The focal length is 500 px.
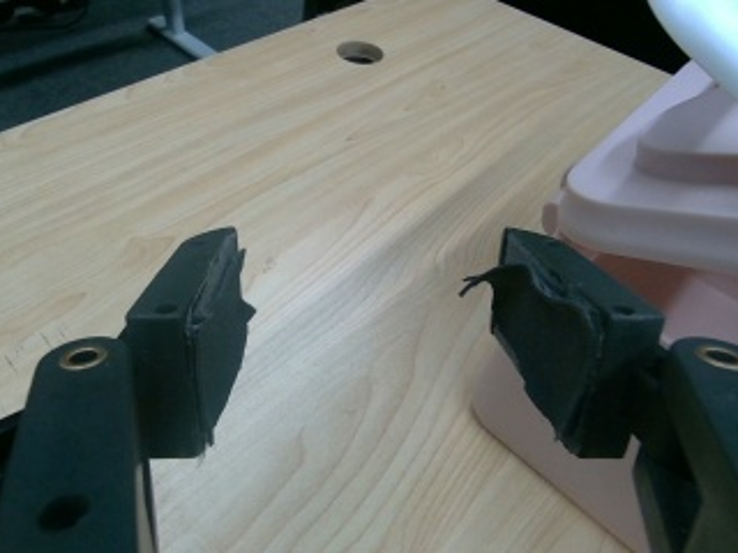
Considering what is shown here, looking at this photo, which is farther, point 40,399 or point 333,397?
point 333,397

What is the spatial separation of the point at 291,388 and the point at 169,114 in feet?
0.904

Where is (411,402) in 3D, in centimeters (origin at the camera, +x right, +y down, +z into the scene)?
(2.3, 6.9, 27.7)

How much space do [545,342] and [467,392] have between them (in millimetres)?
202

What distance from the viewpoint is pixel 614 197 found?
17.6cm

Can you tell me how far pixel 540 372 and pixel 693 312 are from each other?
0.304 metres

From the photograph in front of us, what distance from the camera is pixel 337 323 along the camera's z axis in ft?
0.989

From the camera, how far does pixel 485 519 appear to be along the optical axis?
24.3 centimetres

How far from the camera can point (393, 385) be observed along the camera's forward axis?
28.1 centimetres

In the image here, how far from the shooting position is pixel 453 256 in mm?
351

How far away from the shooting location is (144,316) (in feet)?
0.240

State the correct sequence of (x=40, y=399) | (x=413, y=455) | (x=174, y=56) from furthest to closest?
(x=174, y=56), (x=413, y=455), (x=40, y=399)

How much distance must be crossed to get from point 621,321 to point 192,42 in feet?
6.108

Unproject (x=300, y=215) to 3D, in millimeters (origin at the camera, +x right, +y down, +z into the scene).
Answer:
(-49, -44, 356)

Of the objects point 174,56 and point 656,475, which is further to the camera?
point 174,56

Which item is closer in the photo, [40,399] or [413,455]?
[40,399]

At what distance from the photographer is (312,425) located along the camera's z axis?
0.259 meters

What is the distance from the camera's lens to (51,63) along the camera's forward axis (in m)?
1.525

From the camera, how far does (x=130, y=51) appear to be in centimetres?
162.3

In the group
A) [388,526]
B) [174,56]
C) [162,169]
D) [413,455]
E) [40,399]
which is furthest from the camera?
[174,56]

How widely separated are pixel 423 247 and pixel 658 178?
18.0 cm

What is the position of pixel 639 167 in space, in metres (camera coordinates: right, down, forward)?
(0.098, -0.040, 0.189)

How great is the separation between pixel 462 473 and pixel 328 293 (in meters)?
0.129
